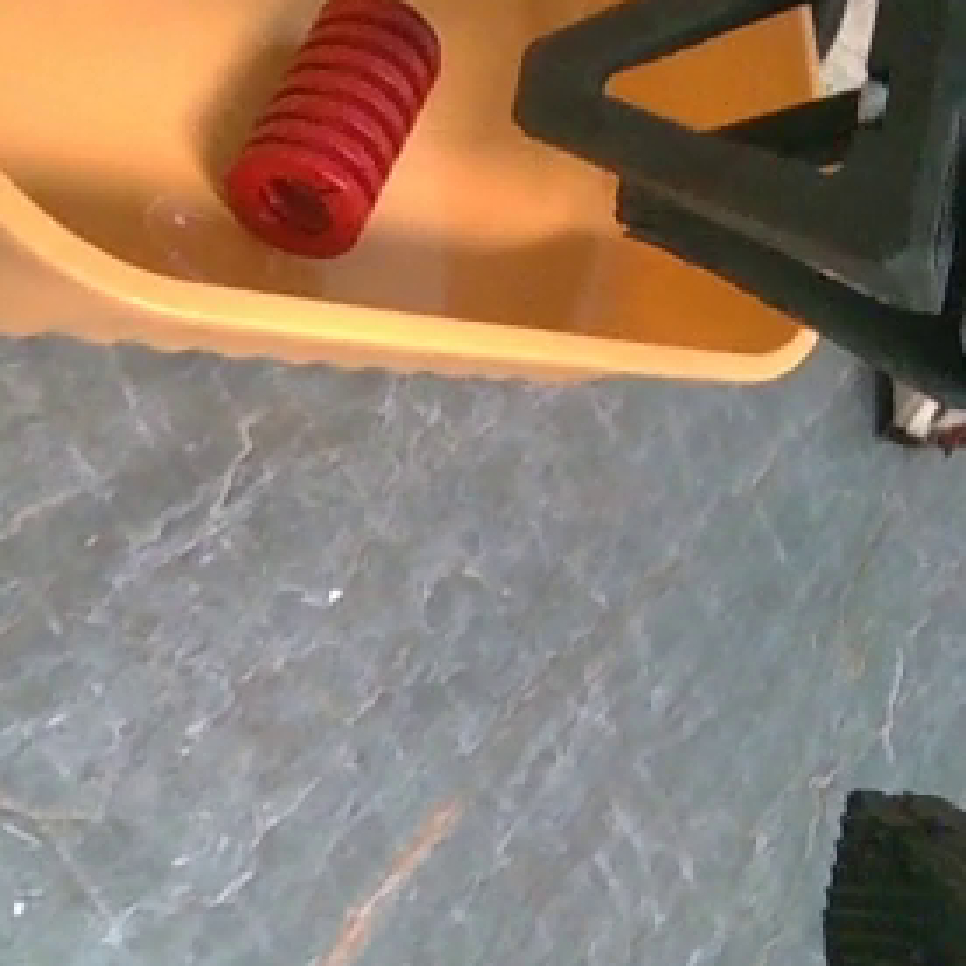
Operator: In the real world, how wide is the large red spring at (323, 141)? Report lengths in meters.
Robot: 0.03 m
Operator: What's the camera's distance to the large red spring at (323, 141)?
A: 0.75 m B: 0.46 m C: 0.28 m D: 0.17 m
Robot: C
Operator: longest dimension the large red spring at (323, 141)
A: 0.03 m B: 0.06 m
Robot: B
